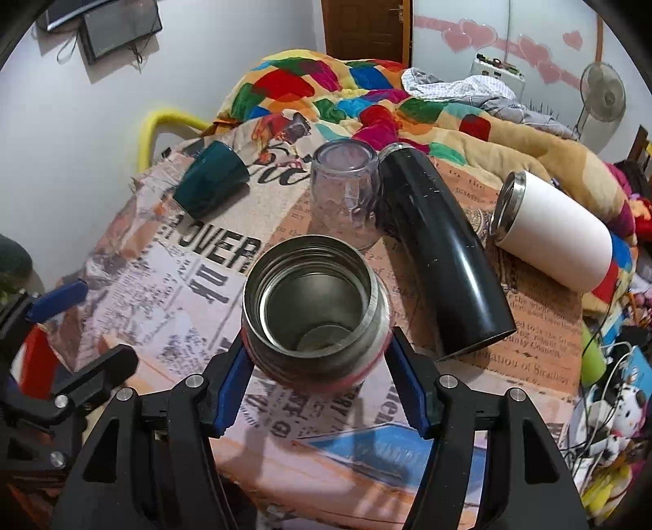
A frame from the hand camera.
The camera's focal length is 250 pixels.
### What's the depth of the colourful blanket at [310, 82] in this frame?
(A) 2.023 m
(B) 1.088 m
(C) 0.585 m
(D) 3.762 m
(C) 0.585 m

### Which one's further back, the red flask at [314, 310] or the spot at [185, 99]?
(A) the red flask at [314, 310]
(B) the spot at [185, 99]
(B) the spot at [185, 99]

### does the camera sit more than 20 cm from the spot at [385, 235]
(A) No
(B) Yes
(B) Yes

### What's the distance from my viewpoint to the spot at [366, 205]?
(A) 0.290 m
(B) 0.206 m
(B) 0.206 m

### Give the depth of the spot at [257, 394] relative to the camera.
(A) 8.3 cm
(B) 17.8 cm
(B) 17.8 cm

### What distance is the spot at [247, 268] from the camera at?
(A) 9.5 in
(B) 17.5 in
(A) 9.5 in

